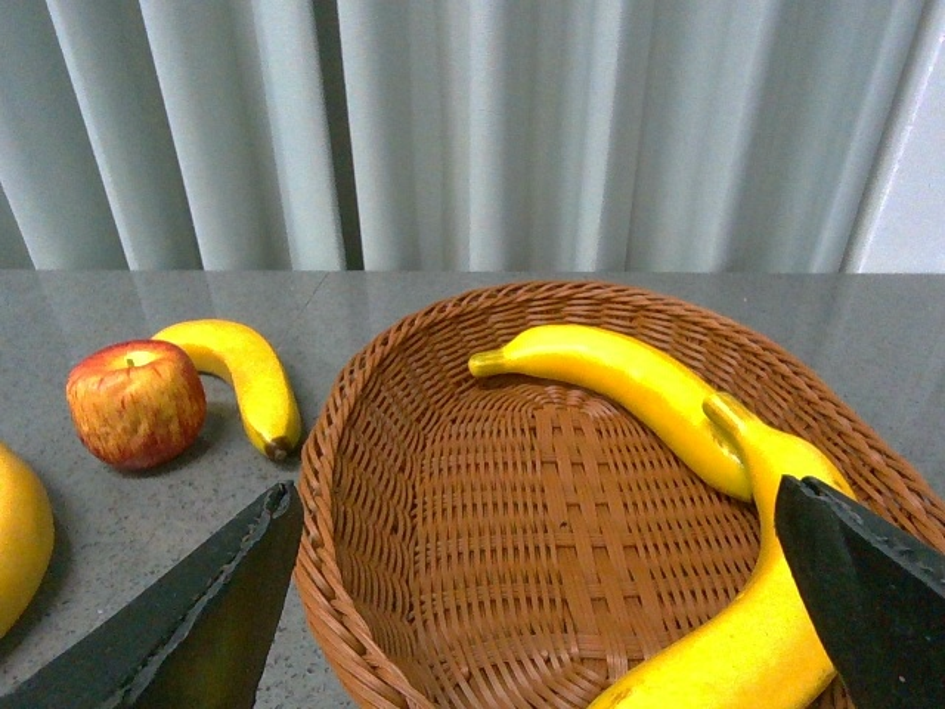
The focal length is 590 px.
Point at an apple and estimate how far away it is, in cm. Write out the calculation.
Location: (136, 398)
Opposite edges: (118, 344), (158, 465)
Apparent span = √((158 − 118)² + (465 − 344)²) = 127 px
Physical span ≈ 7.3 cm
Distance = focal length × physical span / apparent span = 590 × 7.3 / 127 = 33.9 cm
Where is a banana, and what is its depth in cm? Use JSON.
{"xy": [228, 350], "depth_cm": 39.5}
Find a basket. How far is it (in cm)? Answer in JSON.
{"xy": [510, 542], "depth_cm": 27.8}
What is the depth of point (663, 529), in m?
0.286
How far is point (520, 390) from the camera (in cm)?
38.9
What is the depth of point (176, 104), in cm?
54.6
